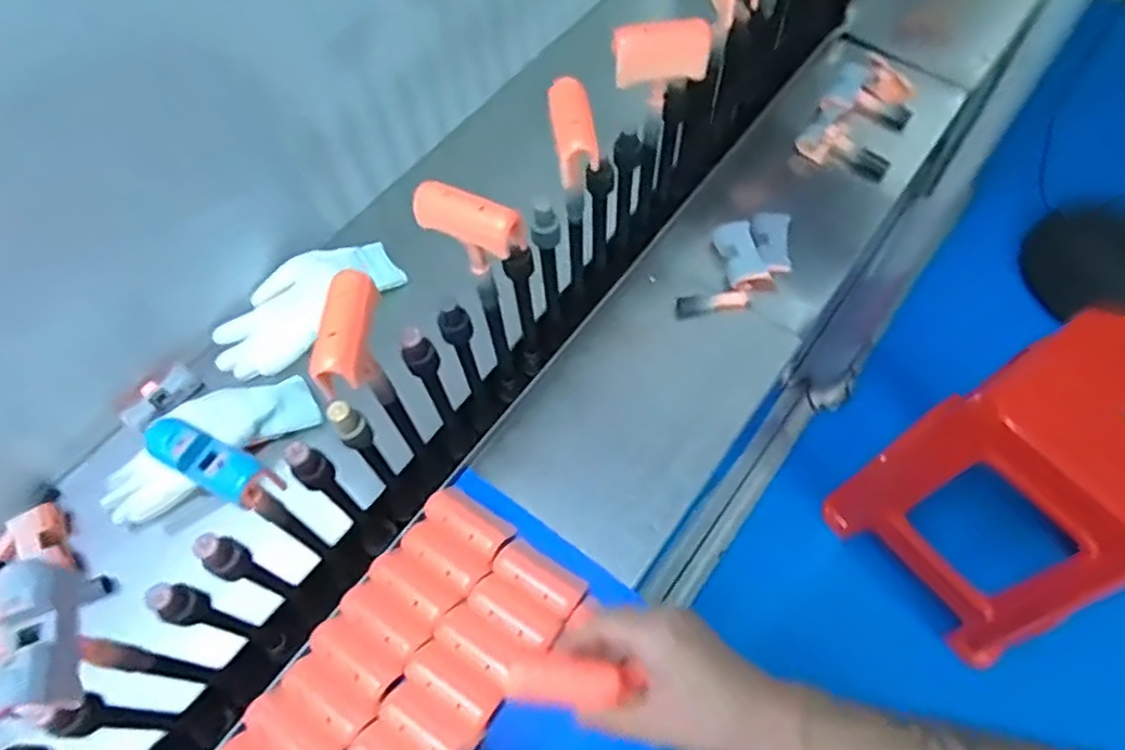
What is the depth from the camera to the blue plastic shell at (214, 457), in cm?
38.5
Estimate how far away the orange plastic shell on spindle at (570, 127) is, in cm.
51.6
